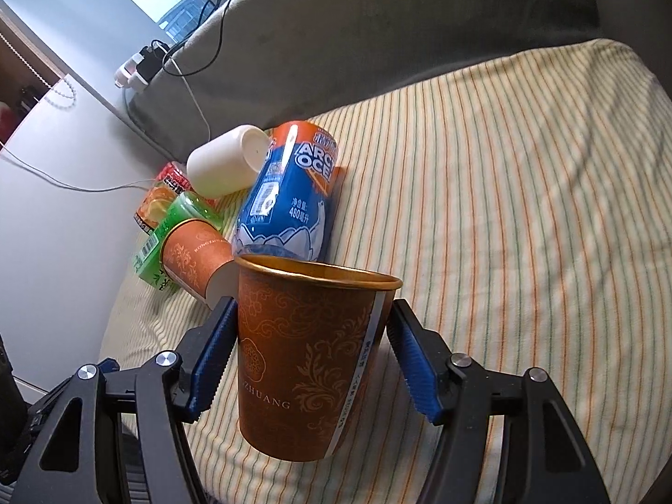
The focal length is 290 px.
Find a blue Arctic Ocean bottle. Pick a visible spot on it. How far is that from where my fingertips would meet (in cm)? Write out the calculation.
Where the fingertips would meet: at (311, 309), depth ≈ 12.9 cm
Blue Arctic Ocean bottle: at (290, 197), depth ≈ 19.6 cm
Ahead = object depth − fingertip depth = 19.6 − 12.9 = 6.7 cm
Right of the fingertips ≈ -1.4 cm
Down from the fingertips ≈ -5.9 cm
Total distance = √(ahead² + right² + down²) = √(6.7² + (-1.4)² + (-5.9)²) = 9.0 cm
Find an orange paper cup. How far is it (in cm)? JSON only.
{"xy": [308, 363], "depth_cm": 8.6}
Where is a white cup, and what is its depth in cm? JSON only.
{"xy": [228, 159], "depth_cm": 29.9}
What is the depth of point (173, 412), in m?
0.06
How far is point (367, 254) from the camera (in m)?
0.20
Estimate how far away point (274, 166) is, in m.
0.22
